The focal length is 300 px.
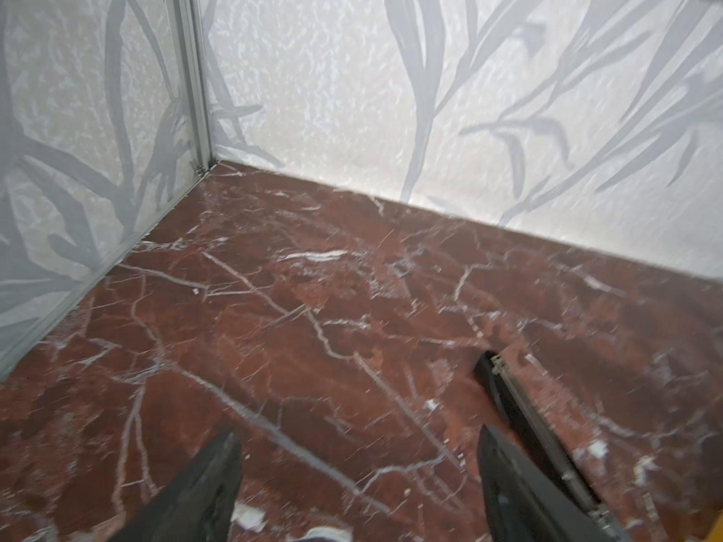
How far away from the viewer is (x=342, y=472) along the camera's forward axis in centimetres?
25.1

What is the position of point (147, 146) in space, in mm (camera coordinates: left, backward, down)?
(317, -446, -173)

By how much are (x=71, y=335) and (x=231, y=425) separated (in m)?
0.175

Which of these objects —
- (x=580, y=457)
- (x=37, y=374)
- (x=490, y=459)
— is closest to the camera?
(x=490, y=459)

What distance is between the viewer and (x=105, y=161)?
38.0 cm

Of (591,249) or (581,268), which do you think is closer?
(581,268)

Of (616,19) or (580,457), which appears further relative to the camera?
(616,19)

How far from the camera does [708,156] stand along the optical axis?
516 mm

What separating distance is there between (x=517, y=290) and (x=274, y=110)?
0.489 meters

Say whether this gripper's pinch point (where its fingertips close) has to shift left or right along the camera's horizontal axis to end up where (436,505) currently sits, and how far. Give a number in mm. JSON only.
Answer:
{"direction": "right", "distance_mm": 63}

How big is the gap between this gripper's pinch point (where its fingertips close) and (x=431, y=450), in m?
0.219

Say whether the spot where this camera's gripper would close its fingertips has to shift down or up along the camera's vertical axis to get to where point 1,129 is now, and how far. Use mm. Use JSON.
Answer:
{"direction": "up", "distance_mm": 169}

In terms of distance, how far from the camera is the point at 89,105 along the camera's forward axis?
345 mm

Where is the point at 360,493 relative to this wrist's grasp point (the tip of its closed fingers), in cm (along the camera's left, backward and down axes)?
(-0.1, -14.9, 11.6)

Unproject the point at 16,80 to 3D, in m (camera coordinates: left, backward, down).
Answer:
(0.313, -0.272, -0.162)

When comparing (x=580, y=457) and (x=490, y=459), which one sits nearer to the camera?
(x=490, y=459)

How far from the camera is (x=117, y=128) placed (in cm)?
38.7

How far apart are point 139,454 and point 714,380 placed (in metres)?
0.668

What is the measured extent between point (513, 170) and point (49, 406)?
674 mm

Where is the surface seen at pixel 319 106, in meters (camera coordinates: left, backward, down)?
(0.072, -0.521, -0.264)

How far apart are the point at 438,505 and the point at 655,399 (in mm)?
319

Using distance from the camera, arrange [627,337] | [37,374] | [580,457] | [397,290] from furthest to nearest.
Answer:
[627,337], [397,290], [580,457], [37,374]

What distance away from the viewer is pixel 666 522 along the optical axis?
275 millimetres

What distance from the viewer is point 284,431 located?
26.3 centimetres

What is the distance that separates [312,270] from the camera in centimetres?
40.4

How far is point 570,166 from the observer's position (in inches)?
21.48

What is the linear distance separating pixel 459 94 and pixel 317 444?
19.93 inches
